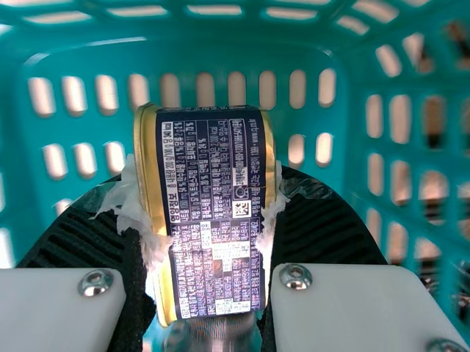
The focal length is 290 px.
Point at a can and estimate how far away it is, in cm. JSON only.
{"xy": [206, 159], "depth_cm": 10.1}
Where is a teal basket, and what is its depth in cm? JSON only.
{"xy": [361, 81], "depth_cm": 16.5}
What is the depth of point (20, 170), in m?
0.155
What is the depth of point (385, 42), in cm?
14.0
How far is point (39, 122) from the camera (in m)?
0.163
